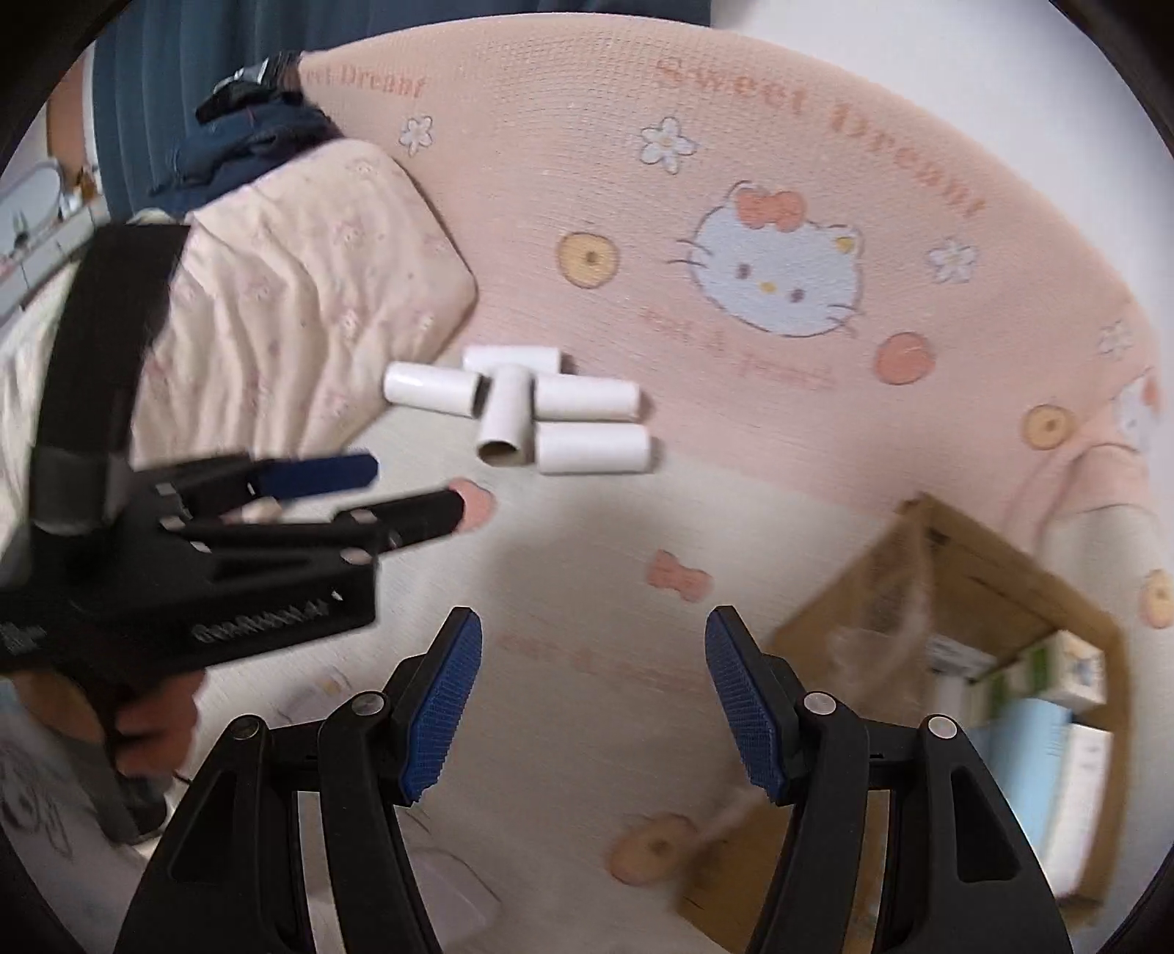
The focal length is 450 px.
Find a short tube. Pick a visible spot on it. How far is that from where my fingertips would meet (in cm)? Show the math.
Where the fingertips would meet: pixel (594, 619), depth ~ 12.9 cm
Short tube: pixel (569, 448), depth ~ 39.2 cm
Forward = object depth - fingertip depth = 39.2 - 12.9 = 26.3 cm
Right of the fingertips ~ -2.0 cm
Down from the fingertips ~ -7.7 cm
Distance = sqrt(forward**2 + right**2 + down**2) = sqrt(26.3**2 + (-2.0)**2 + (-7.7)**2) = 27.5 cm
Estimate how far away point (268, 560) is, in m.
0.085
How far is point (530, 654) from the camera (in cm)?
31.4
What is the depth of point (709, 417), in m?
0.467
